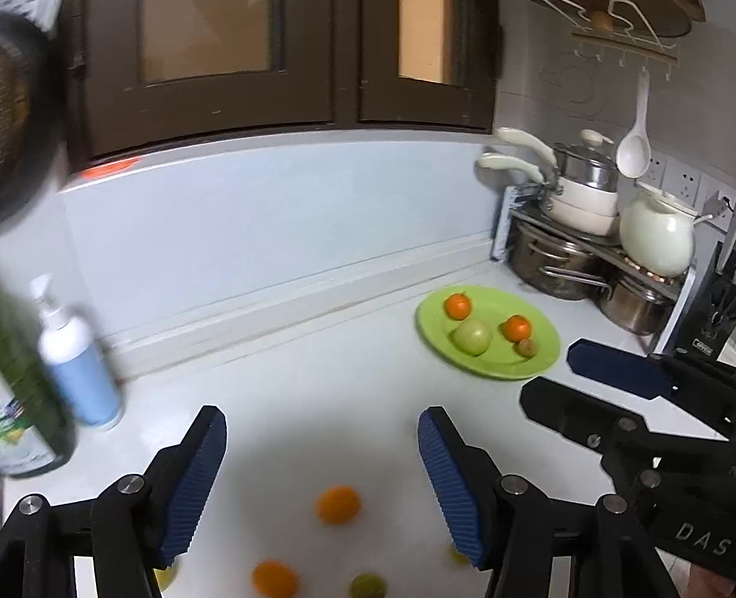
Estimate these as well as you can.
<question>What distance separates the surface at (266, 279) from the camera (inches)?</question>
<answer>18.7 inches</answer>
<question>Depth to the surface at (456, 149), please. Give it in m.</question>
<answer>0.575 metres</answer>
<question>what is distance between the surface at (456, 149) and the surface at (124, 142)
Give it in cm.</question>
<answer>49.7 centimetres</answer>
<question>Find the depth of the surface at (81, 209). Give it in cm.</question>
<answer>28.8 centimetres</answer>
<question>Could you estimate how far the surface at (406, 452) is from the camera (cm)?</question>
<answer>35.0 centimetres</answer>
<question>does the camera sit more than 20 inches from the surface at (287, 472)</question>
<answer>No</answer>
